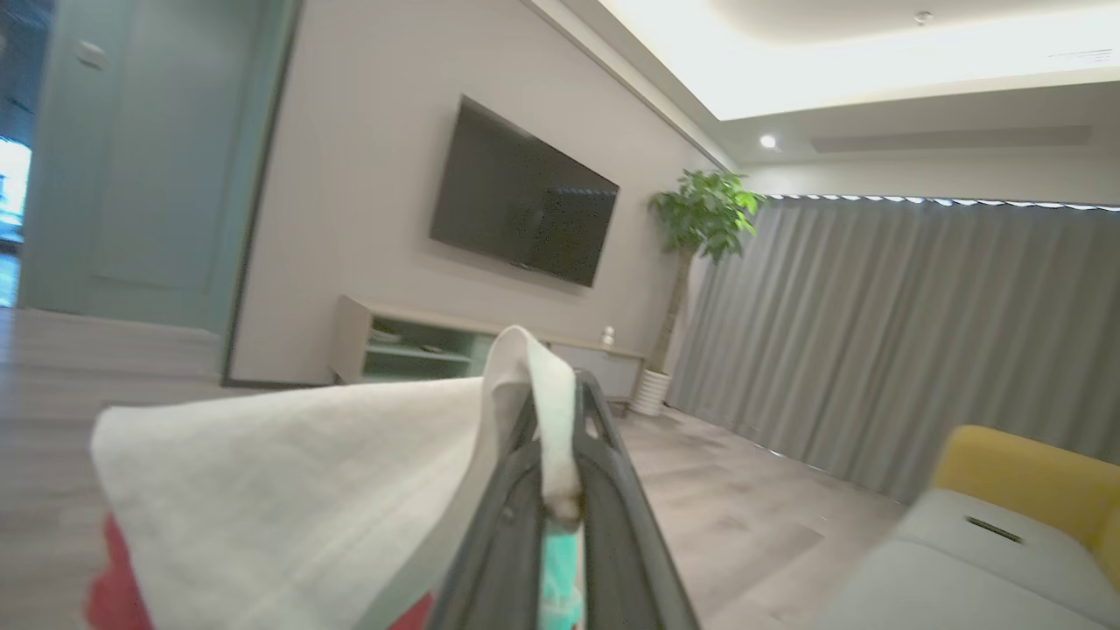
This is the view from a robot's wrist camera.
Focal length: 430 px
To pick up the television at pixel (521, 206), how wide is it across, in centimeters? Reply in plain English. The breadth of the television at pixel (521, 206) is about 71.7 cm.
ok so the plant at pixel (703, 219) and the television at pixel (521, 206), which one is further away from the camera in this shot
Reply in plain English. Of the two, the plant at pixel (703, 219) and the television at pixel (521, 206), the farther is the plant.
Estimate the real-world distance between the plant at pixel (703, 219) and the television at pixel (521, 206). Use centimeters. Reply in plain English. A string stretched from the plant at pixel (703, 219) to the television at pixel (521, 206) would measure 150.8 cm.
